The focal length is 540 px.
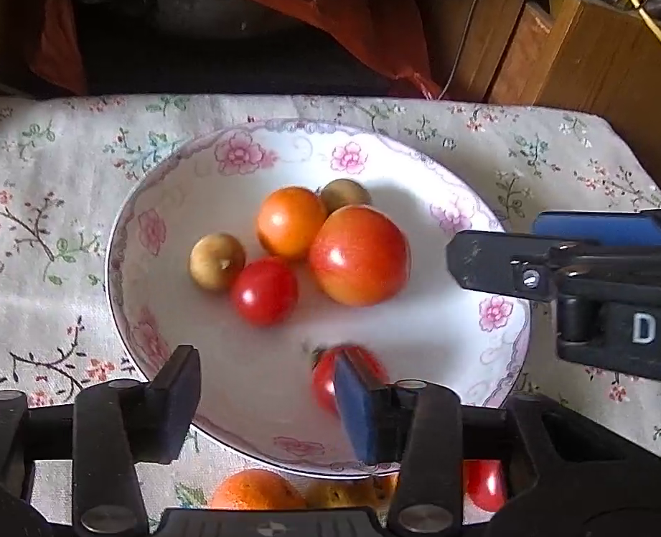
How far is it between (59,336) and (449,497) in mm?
192

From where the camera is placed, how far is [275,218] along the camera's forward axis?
9.15 inches

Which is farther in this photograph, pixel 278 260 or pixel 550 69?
pixel 550 69

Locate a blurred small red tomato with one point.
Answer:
(324, 377)

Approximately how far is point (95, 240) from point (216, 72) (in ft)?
0.663

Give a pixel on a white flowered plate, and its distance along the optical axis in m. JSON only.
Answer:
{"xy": [415, 334], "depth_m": 0.241}

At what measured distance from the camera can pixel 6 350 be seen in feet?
0.643

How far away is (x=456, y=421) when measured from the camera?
9.1 centimetres

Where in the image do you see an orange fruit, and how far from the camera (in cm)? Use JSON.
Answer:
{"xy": [258, 492], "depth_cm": 16.5}

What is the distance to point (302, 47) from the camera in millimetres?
424

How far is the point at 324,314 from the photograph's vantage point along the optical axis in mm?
239

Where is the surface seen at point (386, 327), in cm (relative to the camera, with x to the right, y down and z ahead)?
(2.6, 2.7, 24.2)

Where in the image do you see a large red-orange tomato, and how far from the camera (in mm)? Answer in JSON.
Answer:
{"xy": [359, 255], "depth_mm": 219}

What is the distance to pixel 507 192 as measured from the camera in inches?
12.70

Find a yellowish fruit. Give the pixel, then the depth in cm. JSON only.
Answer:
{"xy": [344, 495], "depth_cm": 17.6}

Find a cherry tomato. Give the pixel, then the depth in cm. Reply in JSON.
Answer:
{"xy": [264, 291], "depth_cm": 21.4}

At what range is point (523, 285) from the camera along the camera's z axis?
152 mm

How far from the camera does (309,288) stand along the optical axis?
24.3cm

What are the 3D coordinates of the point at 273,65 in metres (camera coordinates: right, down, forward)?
(-0.043, -0.162, 0.407)

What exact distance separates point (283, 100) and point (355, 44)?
93 millimetres

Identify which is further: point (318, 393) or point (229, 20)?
point (229, 20)

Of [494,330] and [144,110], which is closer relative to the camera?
[494,330]

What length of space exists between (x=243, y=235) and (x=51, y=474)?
0.140 m
